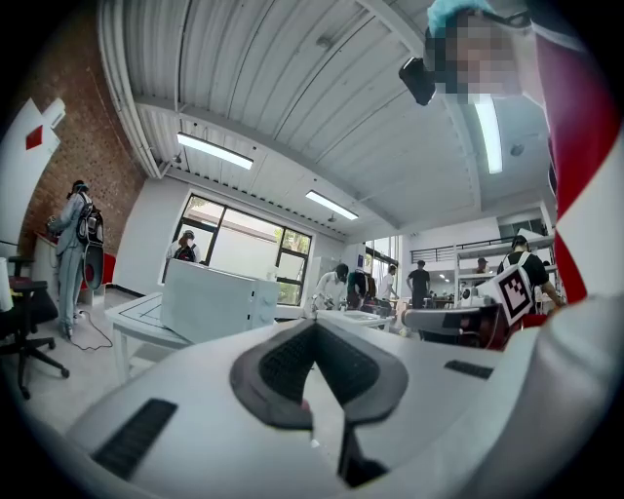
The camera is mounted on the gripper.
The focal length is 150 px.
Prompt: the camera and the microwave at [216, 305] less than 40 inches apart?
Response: yep

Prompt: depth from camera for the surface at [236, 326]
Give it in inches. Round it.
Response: ~14 inches

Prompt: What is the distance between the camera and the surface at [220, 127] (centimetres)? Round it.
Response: ~131 centimetres

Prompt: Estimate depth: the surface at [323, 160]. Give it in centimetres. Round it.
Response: ~198 centimetres

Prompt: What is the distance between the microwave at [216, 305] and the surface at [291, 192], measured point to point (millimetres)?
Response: ~2881 millimetres

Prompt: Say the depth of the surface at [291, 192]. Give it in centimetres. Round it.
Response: ~292 centimetres

